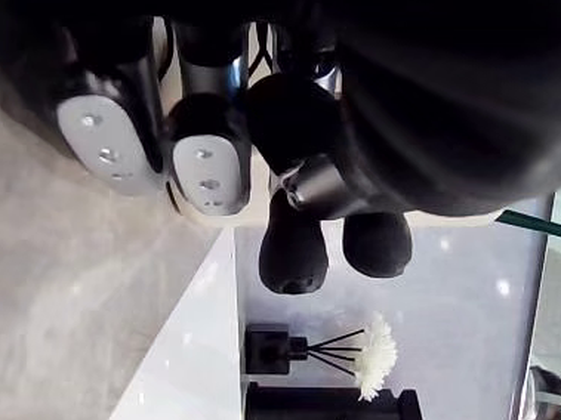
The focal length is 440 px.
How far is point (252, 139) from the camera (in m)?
0.095
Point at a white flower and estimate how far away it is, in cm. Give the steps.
Pixel: (373, 363)
Edges: (359, 352), (392, 365)
Apparent size = sqrt((392 - 359)^2 + (365 - 352)^2) = 35 px
True size ≈ 3.0 cm
Depth = focal length * true size / apparent size = 440 * 3.0 / 35 = 37.7 cm
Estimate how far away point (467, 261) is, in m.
0.420
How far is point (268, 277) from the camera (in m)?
0.111
